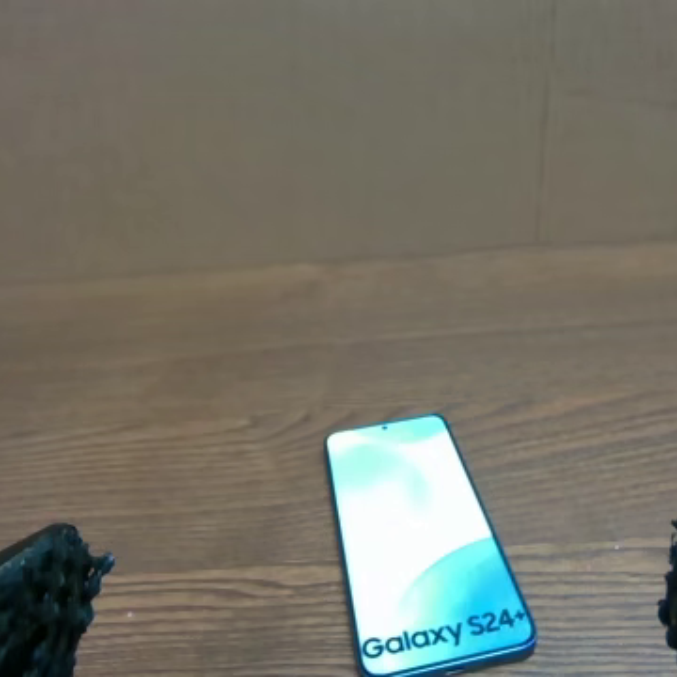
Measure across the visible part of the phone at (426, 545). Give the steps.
Actual span: about 7.3 cm
Edges: (342, 560), (492, 535)
Span in pixels = sqrt((492 - 342)^2 + (560 - 535)^2) = 152 px
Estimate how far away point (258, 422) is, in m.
0.40
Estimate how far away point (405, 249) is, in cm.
62.4
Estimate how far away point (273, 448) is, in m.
0.38
